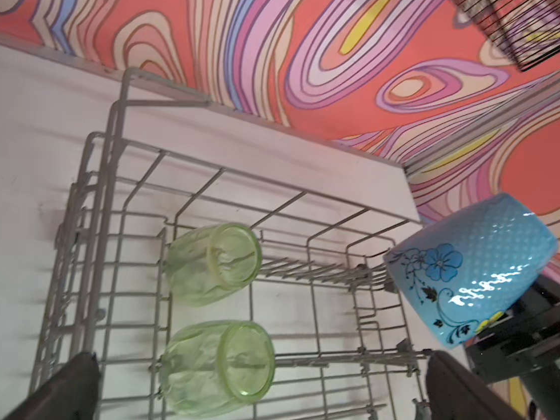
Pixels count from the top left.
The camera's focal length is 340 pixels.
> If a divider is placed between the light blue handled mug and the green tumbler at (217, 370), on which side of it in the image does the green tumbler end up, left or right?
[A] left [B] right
A
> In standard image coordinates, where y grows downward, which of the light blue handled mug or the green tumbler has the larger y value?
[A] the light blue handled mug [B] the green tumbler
B
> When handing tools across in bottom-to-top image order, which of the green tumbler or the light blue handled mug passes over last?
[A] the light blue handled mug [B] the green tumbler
A
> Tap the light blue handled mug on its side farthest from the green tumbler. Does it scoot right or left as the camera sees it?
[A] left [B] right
A
